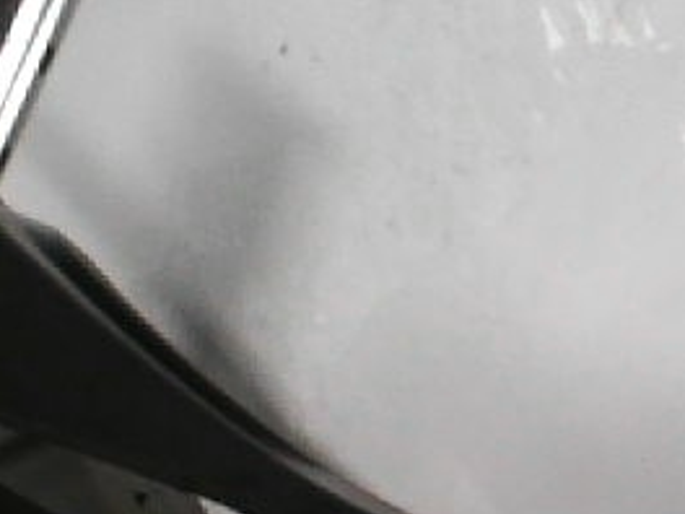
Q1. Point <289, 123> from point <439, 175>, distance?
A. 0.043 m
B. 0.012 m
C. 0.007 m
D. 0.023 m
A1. A. 0.043 m

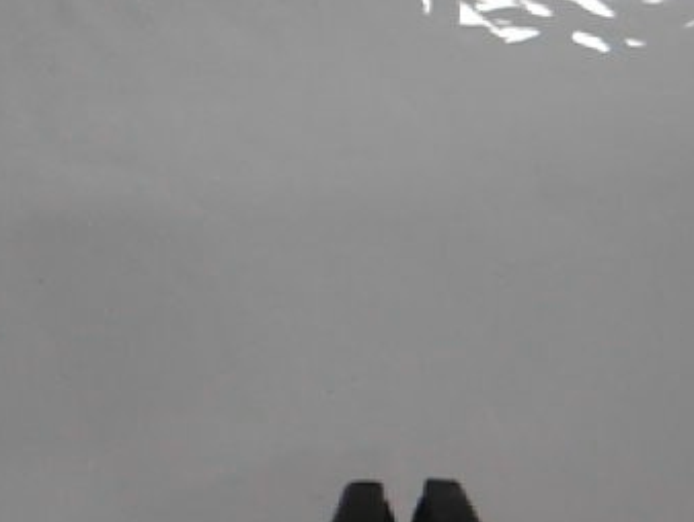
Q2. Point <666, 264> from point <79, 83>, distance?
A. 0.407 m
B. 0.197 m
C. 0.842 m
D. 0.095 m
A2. D. 0.095 m

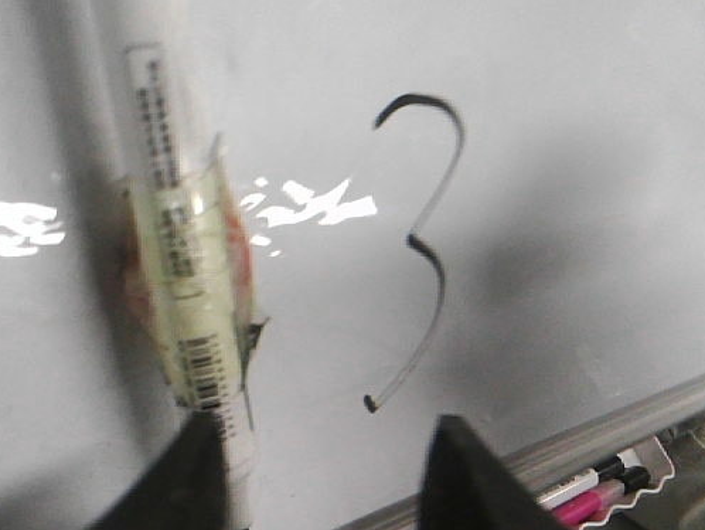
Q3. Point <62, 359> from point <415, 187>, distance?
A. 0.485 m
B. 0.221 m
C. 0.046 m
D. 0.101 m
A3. D. 0.101 m

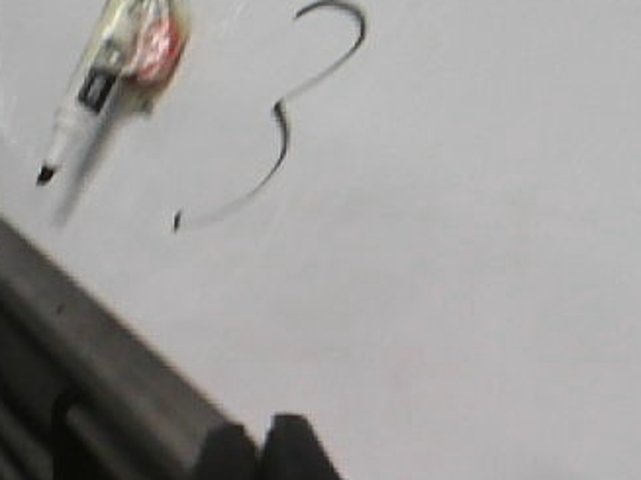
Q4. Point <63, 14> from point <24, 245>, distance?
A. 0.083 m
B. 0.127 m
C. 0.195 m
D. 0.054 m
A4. B. 0.127 m

